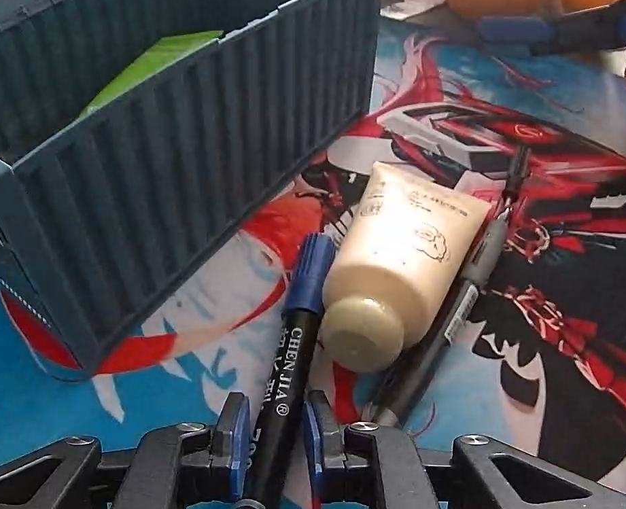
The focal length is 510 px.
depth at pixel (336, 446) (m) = 0.104
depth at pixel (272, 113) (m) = 0.207
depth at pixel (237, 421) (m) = 0.115
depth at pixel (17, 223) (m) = 0.118
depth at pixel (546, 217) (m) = 0.247
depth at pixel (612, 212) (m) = 0.255
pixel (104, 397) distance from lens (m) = 0.170
